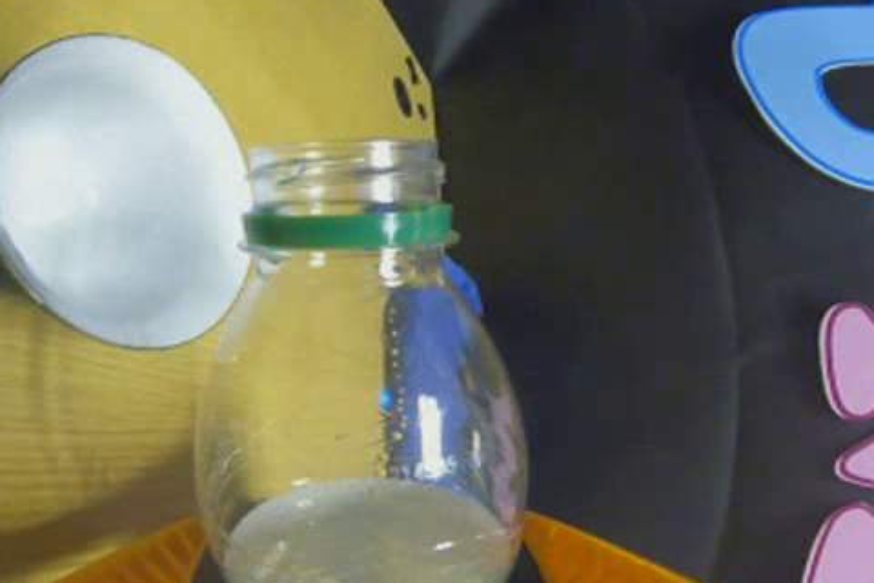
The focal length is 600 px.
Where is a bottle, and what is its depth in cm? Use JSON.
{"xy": [359, 439], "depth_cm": 9.1}
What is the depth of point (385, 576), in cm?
9.4
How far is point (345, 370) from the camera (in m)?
0.090
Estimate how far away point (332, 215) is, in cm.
8.6
